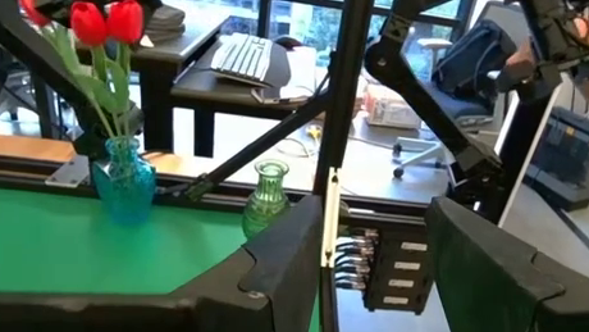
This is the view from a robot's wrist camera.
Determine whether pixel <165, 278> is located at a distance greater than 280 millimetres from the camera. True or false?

True

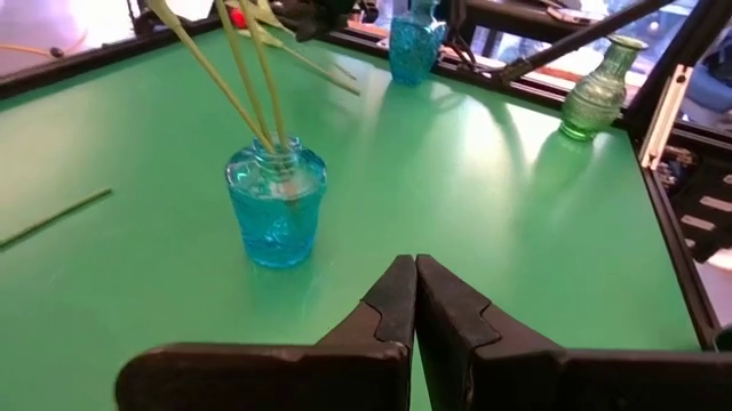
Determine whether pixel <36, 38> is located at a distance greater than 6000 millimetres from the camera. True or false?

False

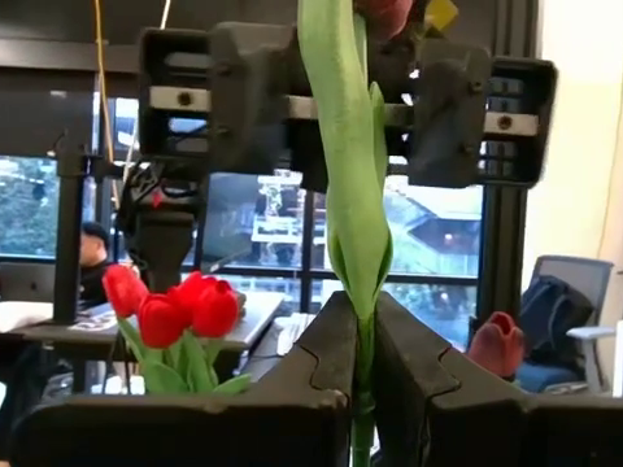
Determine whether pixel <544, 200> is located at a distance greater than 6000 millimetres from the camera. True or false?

False

